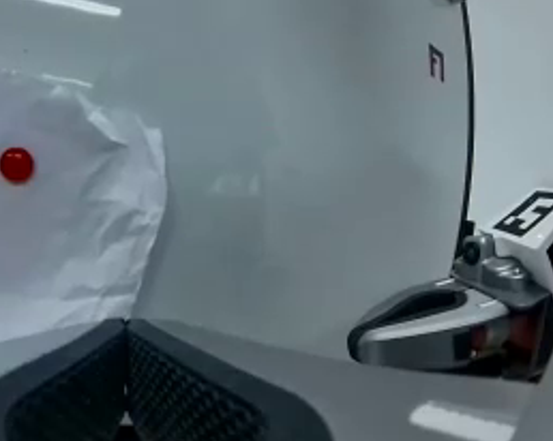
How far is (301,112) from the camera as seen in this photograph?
389mm

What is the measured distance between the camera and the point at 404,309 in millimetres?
276

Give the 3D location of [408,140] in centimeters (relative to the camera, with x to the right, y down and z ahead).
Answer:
(20.9, -11.6, 52.7)

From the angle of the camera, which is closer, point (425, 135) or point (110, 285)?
point (110, 285)

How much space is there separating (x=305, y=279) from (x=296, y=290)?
0.017m

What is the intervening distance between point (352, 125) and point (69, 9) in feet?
1.212

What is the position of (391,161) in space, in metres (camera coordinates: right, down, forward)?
(0.170, -0.081, 0.503)

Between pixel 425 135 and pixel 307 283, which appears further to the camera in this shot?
pixel 425 135

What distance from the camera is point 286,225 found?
15.57 inches

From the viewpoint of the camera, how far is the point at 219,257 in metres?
0.348

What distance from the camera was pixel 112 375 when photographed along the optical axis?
0.295ft

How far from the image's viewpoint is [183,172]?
1.012ft

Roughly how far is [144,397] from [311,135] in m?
0.357

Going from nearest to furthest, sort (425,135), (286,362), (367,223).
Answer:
(286,362)
(367,223)
(425,135)

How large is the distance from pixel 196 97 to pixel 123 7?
11.8cm

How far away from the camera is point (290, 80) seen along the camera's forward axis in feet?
1.231

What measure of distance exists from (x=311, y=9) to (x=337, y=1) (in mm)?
58

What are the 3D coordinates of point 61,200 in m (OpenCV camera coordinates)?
(-0.182, -0.013, 0.236)

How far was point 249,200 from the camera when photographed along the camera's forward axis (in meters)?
0.360

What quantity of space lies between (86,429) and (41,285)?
21.8cm

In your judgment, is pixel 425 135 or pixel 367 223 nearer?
pixel 367 223

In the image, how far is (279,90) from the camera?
367mm

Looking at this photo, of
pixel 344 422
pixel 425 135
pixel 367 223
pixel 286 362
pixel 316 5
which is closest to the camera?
pixel 344 422
